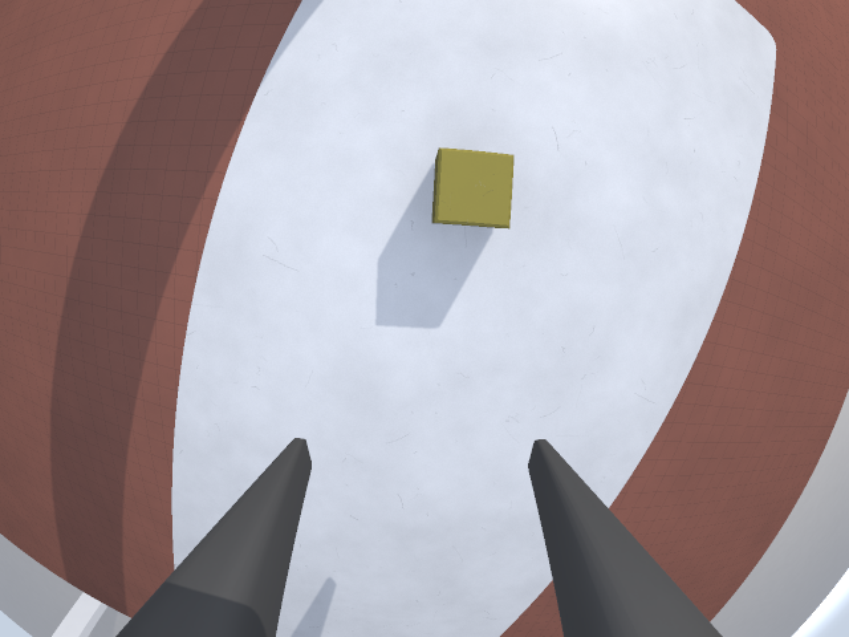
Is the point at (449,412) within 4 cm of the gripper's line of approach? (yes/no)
no
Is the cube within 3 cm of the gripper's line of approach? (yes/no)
no
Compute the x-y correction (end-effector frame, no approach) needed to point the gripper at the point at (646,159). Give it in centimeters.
right by 13.1 cm, up by 8.1 cm
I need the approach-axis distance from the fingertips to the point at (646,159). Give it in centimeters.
12.9 cm
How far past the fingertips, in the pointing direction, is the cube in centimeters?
8.9 cm
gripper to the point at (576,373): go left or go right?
right
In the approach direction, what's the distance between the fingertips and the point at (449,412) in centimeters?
9.4 cm
